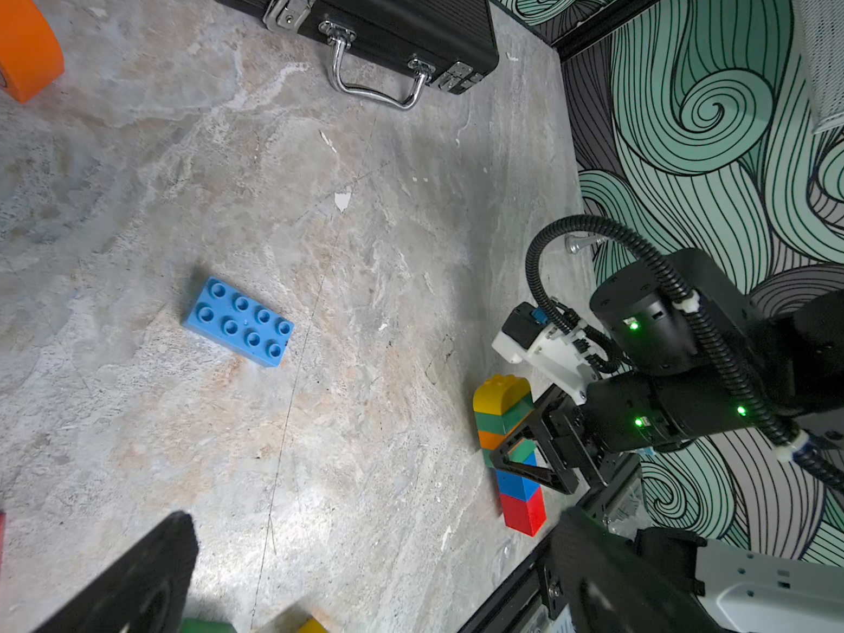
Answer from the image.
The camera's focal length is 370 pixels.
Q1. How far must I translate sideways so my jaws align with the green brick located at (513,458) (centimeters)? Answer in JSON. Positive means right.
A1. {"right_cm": 14.1}

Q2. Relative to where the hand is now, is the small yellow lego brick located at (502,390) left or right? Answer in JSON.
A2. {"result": "right"}

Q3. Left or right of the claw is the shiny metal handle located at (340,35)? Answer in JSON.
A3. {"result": "left"}

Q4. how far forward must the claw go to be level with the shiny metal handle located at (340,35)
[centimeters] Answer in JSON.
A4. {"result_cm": 31.0}

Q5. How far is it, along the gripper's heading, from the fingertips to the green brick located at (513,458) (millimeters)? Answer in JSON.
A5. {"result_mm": 209}

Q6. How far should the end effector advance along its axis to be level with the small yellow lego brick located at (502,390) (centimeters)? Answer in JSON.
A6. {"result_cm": 23.9}

